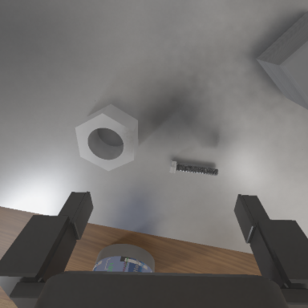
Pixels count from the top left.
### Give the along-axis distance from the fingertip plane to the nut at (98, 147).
Around 3.2 centimetres to go.

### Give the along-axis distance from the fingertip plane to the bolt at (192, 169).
Around 3.3 centimetres to go.

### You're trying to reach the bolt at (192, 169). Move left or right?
Right, I think.

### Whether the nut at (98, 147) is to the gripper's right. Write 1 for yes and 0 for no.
0

